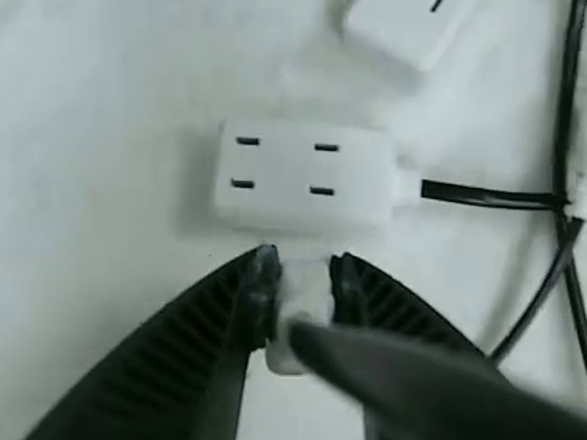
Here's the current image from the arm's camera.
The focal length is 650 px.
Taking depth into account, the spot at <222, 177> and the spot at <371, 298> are 8 centimeters apart.
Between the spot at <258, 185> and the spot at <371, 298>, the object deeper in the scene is the spot at <258, 185>.
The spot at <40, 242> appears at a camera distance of 21 centimeters.
